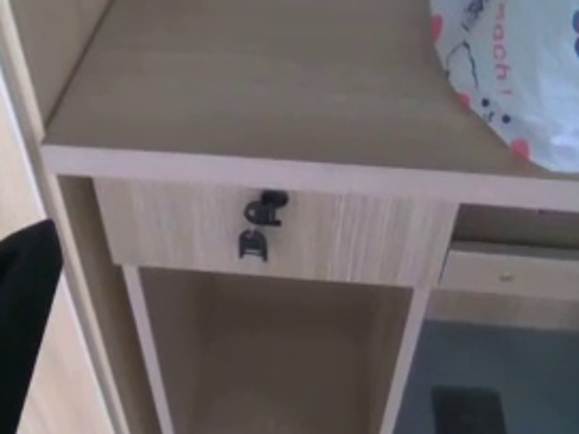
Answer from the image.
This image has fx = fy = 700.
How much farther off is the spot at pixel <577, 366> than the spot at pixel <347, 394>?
Roughly 0.180 m.

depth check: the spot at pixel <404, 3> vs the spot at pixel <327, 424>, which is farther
The spot at pixel <327, 424>.

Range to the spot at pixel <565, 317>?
Roughly 1.202 m.

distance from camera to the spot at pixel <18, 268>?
Roughly 0.110 m.

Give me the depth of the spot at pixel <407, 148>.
Roughly 0.530 m.

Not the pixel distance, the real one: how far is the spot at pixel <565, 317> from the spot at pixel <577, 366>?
Roughly 0.085 m.

